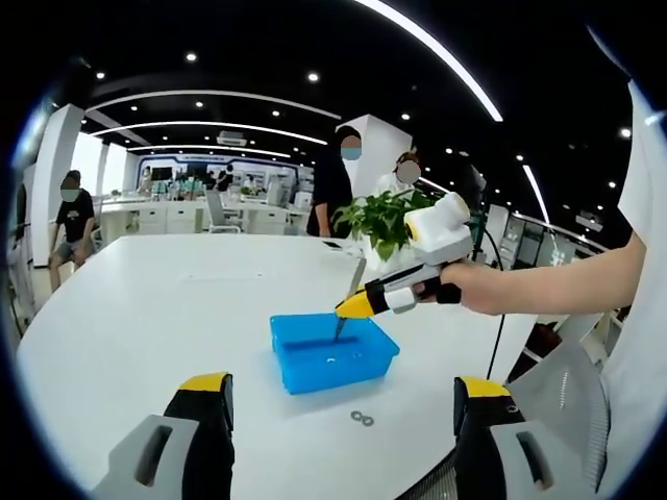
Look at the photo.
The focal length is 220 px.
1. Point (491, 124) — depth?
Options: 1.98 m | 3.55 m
1.98 m
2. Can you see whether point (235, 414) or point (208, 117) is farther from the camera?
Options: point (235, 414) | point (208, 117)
point (208, 117)
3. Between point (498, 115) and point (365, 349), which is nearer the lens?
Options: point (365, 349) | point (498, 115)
point (365, 349)
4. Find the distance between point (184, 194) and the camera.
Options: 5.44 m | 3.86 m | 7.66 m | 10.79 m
3.86 m
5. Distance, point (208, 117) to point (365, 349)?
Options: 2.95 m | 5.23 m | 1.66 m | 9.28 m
5.23 m
